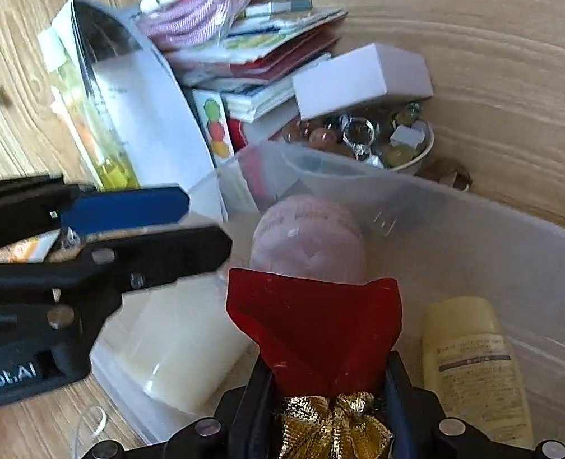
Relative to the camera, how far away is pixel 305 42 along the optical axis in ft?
0.739

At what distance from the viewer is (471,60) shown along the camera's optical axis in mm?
194

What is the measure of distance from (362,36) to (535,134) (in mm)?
149

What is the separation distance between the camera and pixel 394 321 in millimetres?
115

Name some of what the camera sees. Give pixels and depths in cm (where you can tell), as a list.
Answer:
- yellow bottle (477, 370): 12.1 cm
- gold frill (333, 435): 8.3 cm
- clear plastic bin (556, 236)

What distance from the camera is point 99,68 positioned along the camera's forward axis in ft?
0.890

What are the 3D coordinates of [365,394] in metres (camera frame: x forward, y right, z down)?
(0.091, 0.024, 0.048)

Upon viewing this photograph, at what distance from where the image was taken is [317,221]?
0.577 feet

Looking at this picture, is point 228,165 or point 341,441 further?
point 228,165

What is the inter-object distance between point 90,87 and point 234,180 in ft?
0.375

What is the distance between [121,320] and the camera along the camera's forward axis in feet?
0.558

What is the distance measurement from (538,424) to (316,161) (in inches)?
7.46

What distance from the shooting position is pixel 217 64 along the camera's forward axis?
19.8cm

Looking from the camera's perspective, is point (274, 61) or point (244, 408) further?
point (274, 61)

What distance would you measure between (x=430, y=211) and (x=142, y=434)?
203 mm

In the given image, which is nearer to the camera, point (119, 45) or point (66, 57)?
point (119, 45)

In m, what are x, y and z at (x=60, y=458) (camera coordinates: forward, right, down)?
(0.161, -0.160, 0.144)

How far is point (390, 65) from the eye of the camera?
0.613 ft
